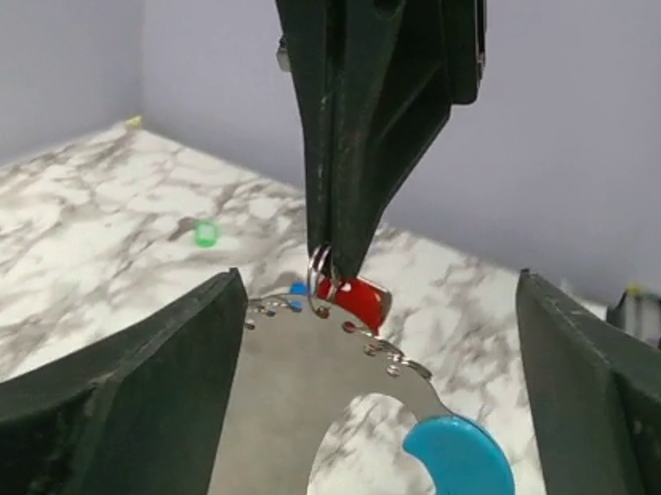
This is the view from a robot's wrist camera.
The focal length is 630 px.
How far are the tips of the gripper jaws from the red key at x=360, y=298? Roughly 46 mm.
